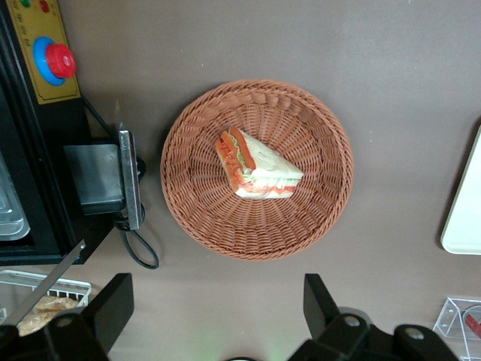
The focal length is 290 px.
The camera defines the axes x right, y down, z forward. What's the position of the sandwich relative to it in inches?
(0.6, -0.8, 14.0)
